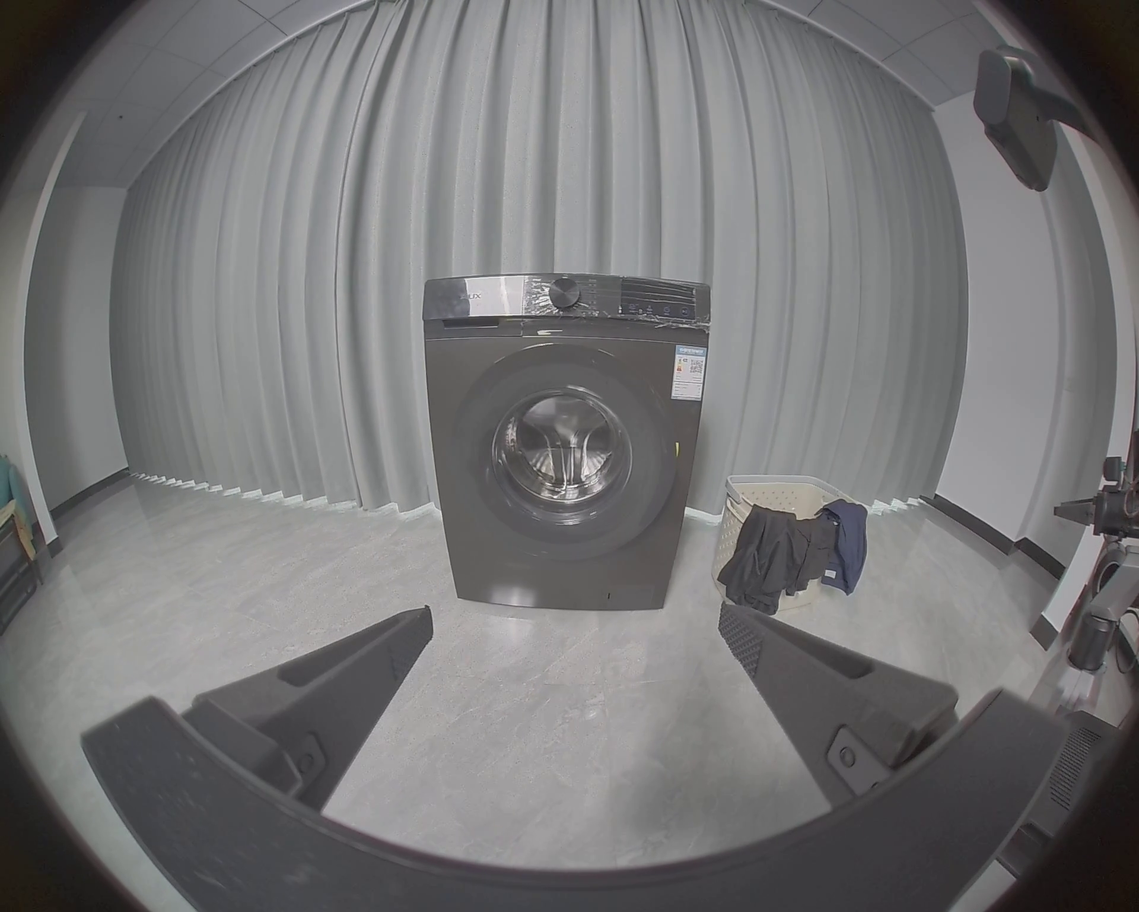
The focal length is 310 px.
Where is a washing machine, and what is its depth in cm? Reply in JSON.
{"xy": [567, 385], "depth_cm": 61.6}
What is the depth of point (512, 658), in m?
0.671
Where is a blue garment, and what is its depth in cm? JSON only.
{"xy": [844, 568], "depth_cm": 63.4}
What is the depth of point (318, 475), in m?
1.279
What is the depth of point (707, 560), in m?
1.046
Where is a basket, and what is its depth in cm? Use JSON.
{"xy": [801, 495], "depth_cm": 90.3}
